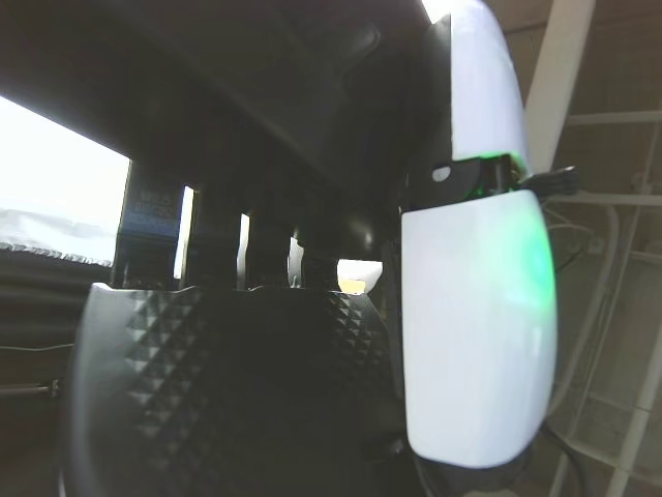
Operator: Which is the far one, the surface at (71,253) or the surface at (592,205)?
Robot: surface at (592,205)
Operator: what depth is the surface at (565,410) at
Report lengths in m. Leave out the unit.
Robot: 1.84
Operator: Estimate the depth separation of the surface at (593,395) relative to the surface at (18,238). Report lengths in m. Leave out the unit.
Robot: 1.51
